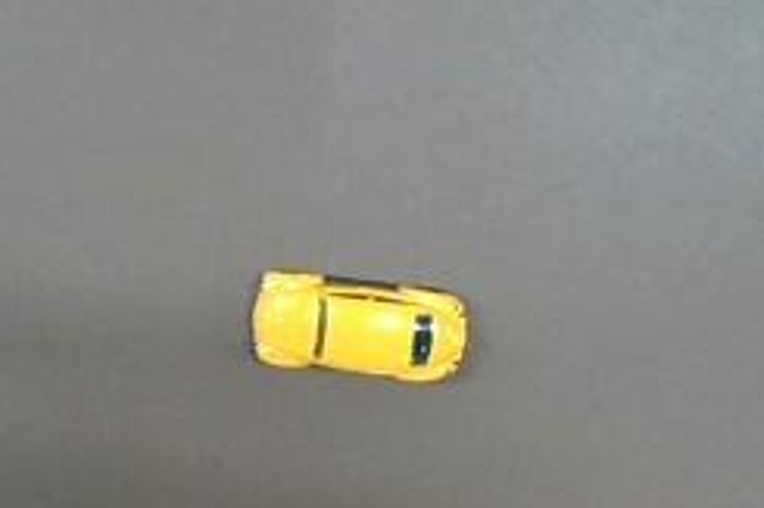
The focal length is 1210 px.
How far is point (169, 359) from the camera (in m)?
0.633
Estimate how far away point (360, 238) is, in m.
0.615
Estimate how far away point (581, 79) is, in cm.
59.2
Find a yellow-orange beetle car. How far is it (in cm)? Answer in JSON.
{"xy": [403, 331], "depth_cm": 58.3}
